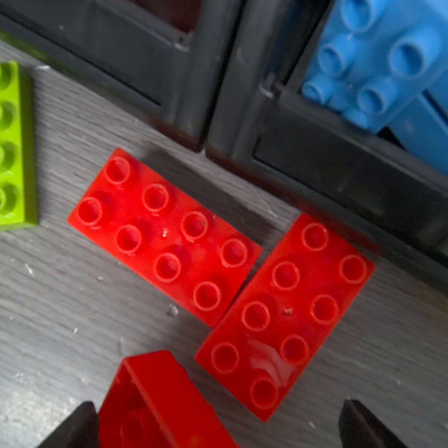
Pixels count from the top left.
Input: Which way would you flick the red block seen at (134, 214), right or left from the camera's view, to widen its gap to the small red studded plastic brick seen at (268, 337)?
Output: Left.
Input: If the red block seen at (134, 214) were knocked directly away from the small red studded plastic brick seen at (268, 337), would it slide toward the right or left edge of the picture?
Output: Left.
